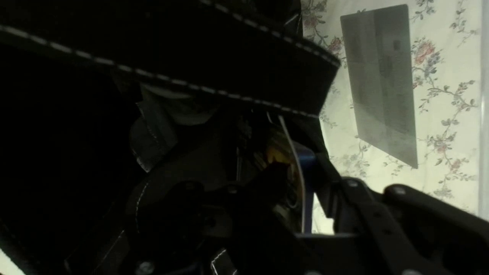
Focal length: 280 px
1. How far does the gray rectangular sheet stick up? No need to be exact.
Roughly 19 centimetres
